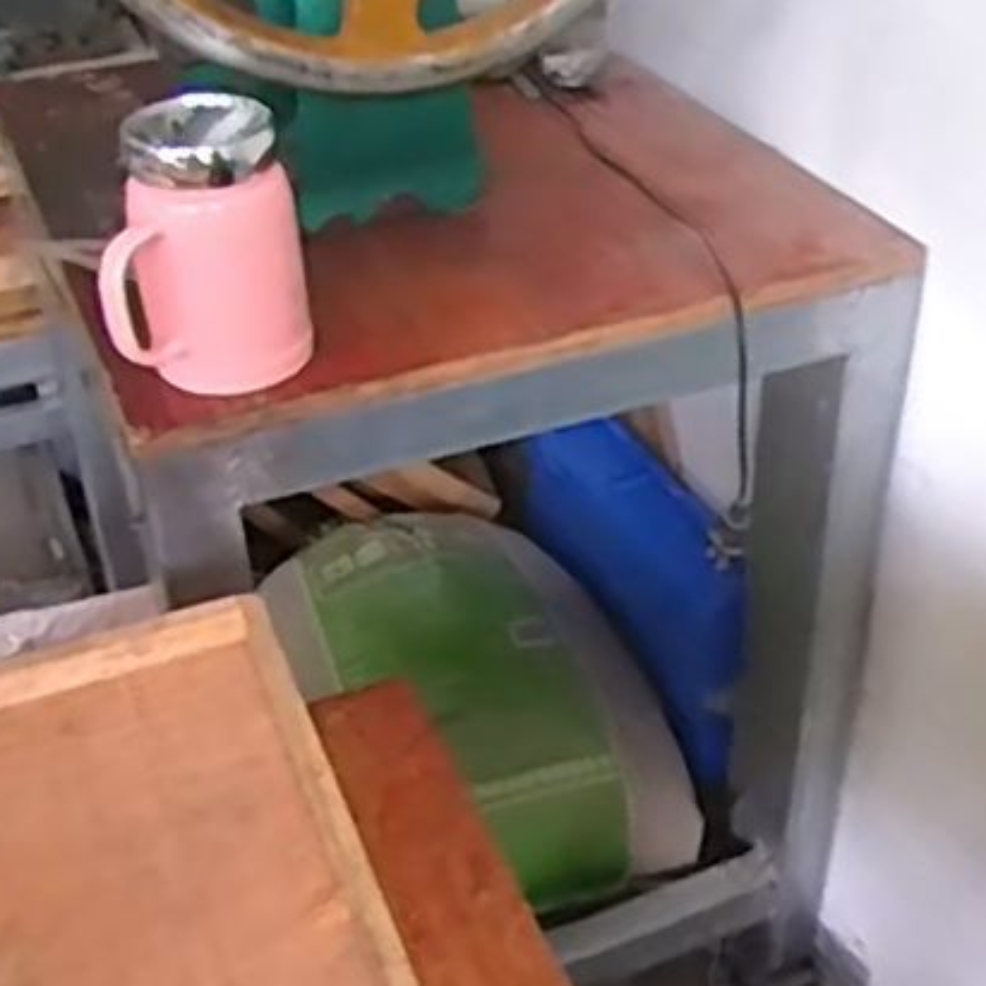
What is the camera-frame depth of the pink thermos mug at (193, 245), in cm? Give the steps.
Edge pixels: (204, 91), (204, 397)
Physical size across the line of sight ≈ 16.2 cm
Size in the image = 397 - 91 = 306 px
Focal length ≈ 1410 px
Distance = focal length · physical size / size in the image = 1410 · 16.2 / 306 = 74.6 cm
